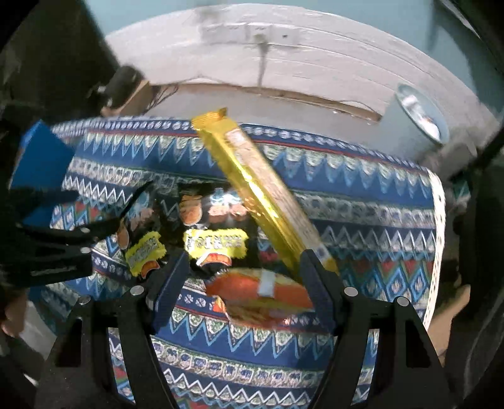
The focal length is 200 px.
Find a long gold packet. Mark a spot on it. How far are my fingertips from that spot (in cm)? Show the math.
Where the fingertips would meet: pixel (245, 257), depth ≈ 12.9 cm
Long gold packet: pixel (291, 233), depth ≈ 16.5 cm
Ahead = object depth − fingertip depth = 16.5 − 12.9 = 3.6 cm
Right of the fingertips ≈ 4.0 cm
Down from the fingertips ≈ -1.1 cm
Distance = √(ahead² + right² + down²) = √(3.6² + 4.0² + (-1.1)²) = 5.5 cm
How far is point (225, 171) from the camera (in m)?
0.196
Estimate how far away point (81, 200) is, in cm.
22.5
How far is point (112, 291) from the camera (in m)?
0.194
